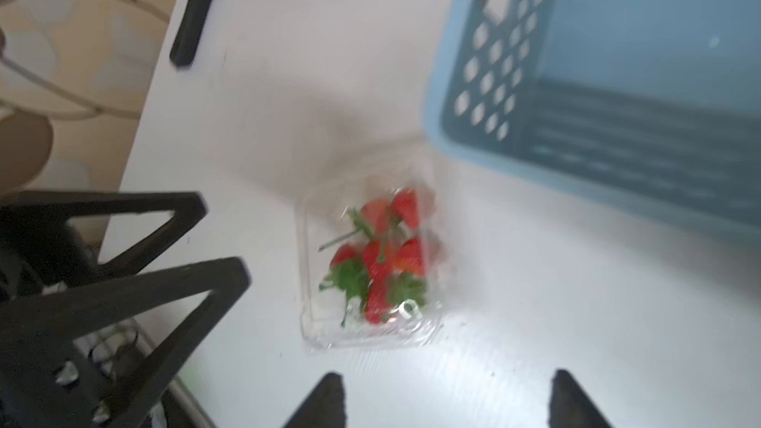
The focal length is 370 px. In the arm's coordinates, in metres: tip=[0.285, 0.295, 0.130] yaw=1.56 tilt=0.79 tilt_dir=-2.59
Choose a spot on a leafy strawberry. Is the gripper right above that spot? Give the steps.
Leafy strawberry: pixel (407, 261)
Going straight down, the gripper lands at: (539, 327)
Offset right in the picture ≈ -0.083 m
Offset up in the picture ≈ 0.032 m
Picture right, in the arm's axes = (cos(yaw), sin(yaw)) = (cos(1.56), sin(1.56)) = (0.011, 1.000)
Picture up, in the arm's axes = (-sin(yaw), cos(yaw)) = (-1.000, 0.011)
Move = offset right * picture right + offset up * picture up = -0.083 * (0.011, 1.000) + 0.032 * (-1.000, 0.011) = (-0.033, -0.083) m
New position = tip + move = (0.285, 0.295) + (-0.033, -0.083) = (0.252, 0.212) m
Length of the move = sqrt((-0.033)^2 + (-0.083)^2) = 0.089 m
Lined up (within 0.02 m)? 0.089 >= 0.02, so no
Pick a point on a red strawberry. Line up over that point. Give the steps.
Red strawberry: pixel (404, 203)
Going straight down, the gripper lands at: (539, 327)
Offset right in the picture ≈ -0.087 m
Offset up in the picture ≈ 0.068 m
Picture right, in the arm's axes = (cos(yaw), sin(yaw)) = (cos(1.56), sin(1.56)) = (0.011, 1.000)
Picture up, in the arm's axes = (-sin(yaw), cos(yaw)) = (-1.000, 0.011)
Move = offset right * picture right + offset up * picture up = -0.087 * (0.011, 1.000) + 0.068 * (-1.000, 0.011) = (-0.069, -0.086) m
New position = tip + move = (0.285, 0.295) + (-0.069, -0.086) = (0.216, 0.209) m
Length of the move = sqrt((-0.069)^2 + (-0.086)^2) = 0.110 m
Lined up to begin with (within 0.02 m)? 0.110 >= 0.02, so no
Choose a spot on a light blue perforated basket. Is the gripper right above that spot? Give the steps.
Light blue perforated basket: pixel (711, 73)
Going straight down, the gripper lands at: (539, 327)
Offset right in the picture ≈ 0.088 m
Offset up in the picture ≈ 0.116 m
Picture right, in the arm's axes = (cos(yaw), sin(yaw)) = (cos(1.56), sin(1.56)) = (0.011, 1.000)
Picture up, in the arm's axes = (-sin(yaw), cos(yaw)) = (-1.000, 0.011)
Move = offset right * picture right + offset up * picture up = 0.088 * (0.011, 1.000) + 0.116 * (-1.000, 0.011) = (-0.115, 0.089) m
New position = tip + move = (0.285, 0.295) + (-0.115, 0.089) = (0.170, 0.384) m
Length of the move = sqrt((-0.115)^2 + 0.089^2) = 0.145 m
Lined up (within 0.02 m)? 0.145 >= 0.02, so no
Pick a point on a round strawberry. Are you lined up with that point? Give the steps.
Round strawberry: pixel (378, 306)
Going straight down, the gripper lands at: (539, 327)
Offset right in the picture ≈ -0.106 m
Offset up in the picture ≈ 0.003 m
Picture right, in the arm's axes = (cos(yaw), sin(yaw)) = (cos(1.56), sin(1.56)) = (0.011, 1.000)
Picture up, in the arm's axes = (-sin(yaw), cos(yaw)) = (-1.000, 0.011)
Move = offset right * picture right + offset up * picture up = -0.106 * (0.011, 1.000) + 0.003 * (-1.000, 0.011) = (-0.004, -0.106) m
New position = tip + move = (0.285, 0.295) + (-0.004, -0.106) = (0.281, 0.189) m
Length of the move = sqrt((-0.004)^2 + (-0.106)^2) = 0.106 m
Lined up (within 0.02 m)? 0.106 >= 0.02, so no
